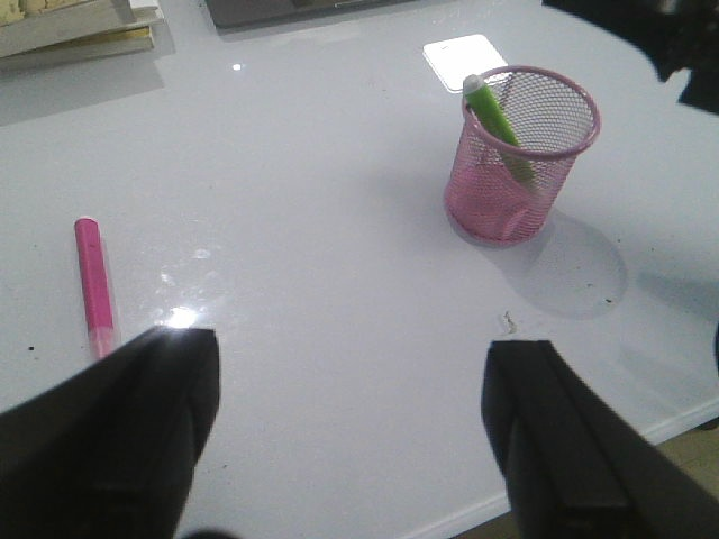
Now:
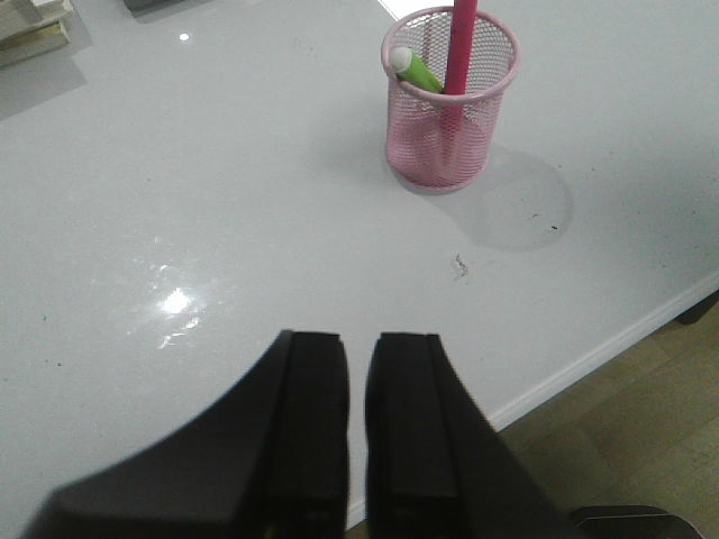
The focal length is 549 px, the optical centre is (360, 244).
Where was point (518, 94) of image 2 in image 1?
[582, 164]
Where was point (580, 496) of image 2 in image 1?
out of view
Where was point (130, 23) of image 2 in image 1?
[214, 38]
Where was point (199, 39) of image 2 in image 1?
[274, 64]
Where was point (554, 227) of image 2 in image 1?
[608, 300]
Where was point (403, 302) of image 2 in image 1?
[445, 349]
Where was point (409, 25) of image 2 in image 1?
[491, 79]
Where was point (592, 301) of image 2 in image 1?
[641, 382]
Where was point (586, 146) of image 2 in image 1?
[647, 225]
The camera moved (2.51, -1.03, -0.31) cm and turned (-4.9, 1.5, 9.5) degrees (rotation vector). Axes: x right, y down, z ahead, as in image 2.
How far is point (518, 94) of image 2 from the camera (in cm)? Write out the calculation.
Same point in image 1: (582, 164)
Lens distortion: small
Corrected for the turn = (582, 164) rotated by (4.9, -1.5, -9.5) degrees = (549, 82)
Parallax in x = 549 - 518 = 31 px
Pixels from centre = 549 - 360 = 189 px
Depth = (focal length · move right - pixels from centre · move ahead) / parallax = (549 · 2.51 - 189 · (-0.31)) / 31 = (1377.99 - (-58.59)) / 31 = 1436.58 / 31 = 46.3 cm
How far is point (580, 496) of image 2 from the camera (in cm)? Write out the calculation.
Same point in image 1: out of view, so can't triangulate
Estimated depth ≈ 96.3 cm
